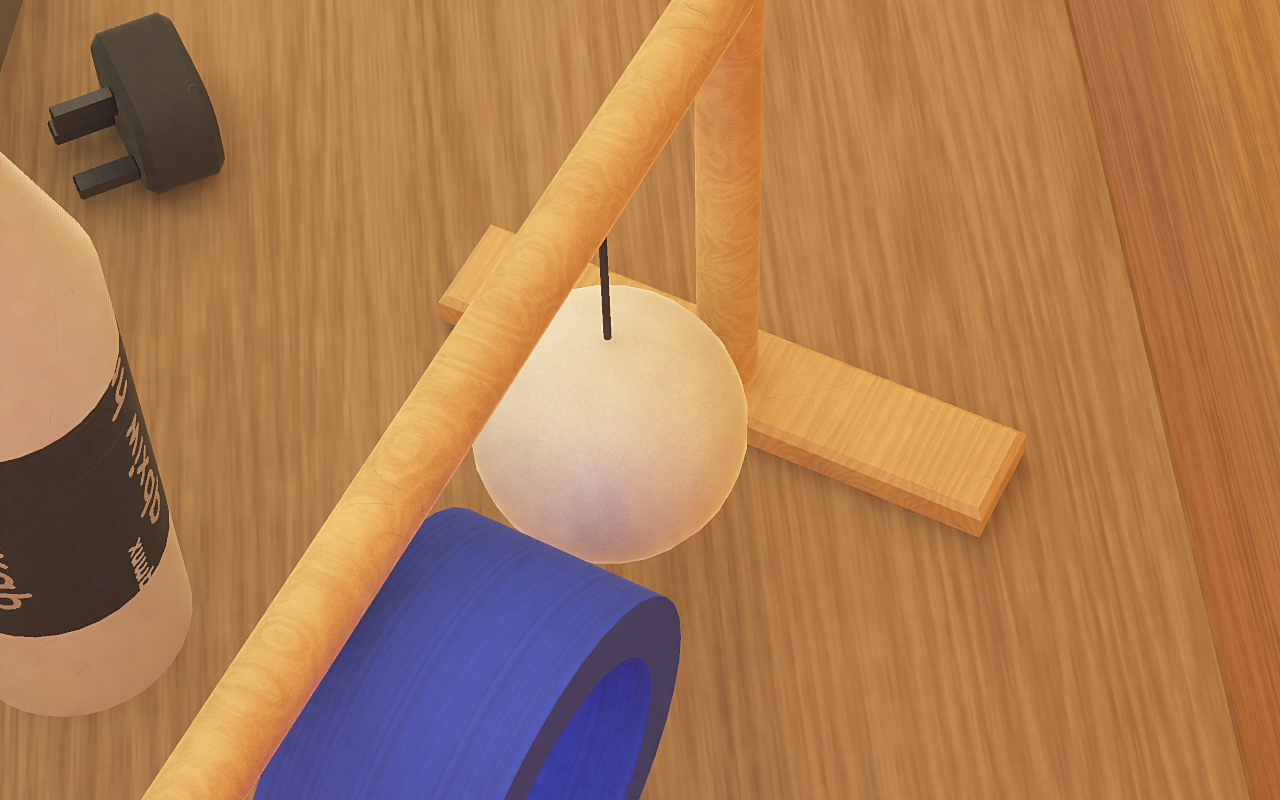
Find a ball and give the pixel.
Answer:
(617, 429)

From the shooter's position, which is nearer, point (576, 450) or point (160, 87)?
point (576, 450)

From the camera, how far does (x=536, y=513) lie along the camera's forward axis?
2.289 ft

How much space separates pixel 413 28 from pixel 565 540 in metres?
0.237

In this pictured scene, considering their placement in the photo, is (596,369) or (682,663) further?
(682,663)

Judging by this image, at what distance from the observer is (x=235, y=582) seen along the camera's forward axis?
776mm

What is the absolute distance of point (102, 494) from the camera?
2.263 ft

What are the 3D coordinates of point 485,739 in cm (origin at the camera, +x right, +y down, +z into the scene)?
(-3.0, 6.6, 58.1)

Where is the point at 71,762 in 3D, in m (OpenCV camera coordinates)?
(-0.142, 0.090, 0.747)

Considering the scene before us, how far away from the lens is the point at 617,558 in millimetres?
708

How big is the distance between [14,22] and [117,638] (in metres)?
0.236

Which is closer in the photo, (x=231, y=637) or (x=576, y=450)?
(x=576, y=450)

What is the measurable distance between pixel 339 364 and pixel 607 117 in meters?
0.194

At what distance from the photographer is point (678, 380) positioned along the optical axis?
0.690m

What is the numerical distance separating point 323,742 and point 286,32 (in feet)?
1.141

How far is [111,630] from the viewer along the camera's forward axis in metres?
0.730

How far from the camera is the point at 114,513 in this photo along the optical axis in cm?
69.9

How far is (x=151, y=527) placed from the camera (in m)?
0.721
